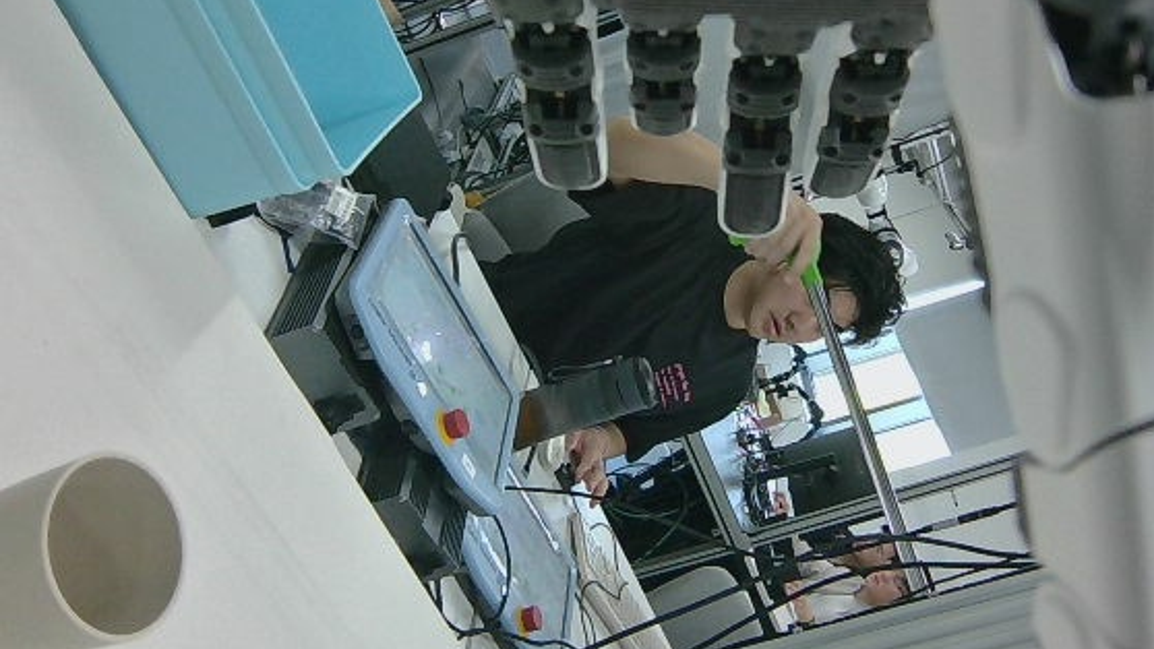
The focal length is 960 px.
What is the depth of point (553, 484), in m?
1.410
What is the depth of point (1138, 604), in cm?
9.3
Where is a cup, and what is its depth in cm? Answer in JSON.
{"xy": [89, 526], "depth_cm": 43.8}
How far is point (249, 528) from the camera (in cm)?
64.0
